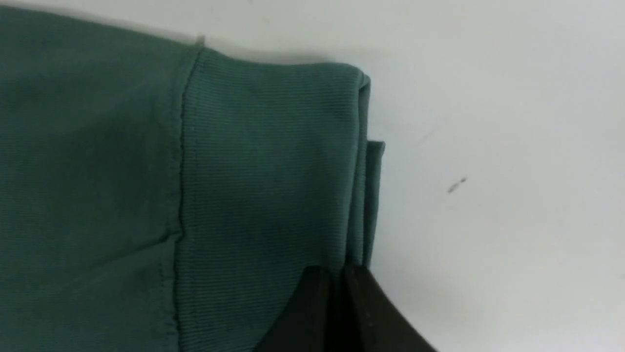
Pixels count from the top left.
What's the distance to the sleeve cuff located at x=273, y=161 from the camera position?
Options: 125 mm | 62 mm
125 mm

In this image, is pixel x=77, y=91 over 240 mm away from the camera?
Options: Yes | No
No

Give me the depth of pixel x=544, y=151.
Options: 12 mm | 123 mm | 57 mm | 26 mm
123 mm

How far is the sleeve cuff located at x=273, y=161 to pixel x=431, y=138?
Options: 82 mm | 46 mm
46 mm

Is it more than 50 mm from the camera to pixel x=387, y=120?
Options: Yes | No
Yes

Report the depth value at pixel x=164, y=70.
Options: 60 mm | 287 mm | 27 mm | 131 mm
131 mm

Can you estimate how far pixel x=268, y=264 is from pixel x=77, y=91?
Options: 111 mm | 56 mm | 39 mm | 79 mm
79 mm

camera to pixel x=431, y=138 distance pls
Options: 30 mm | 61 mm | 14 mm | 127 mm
127 mm

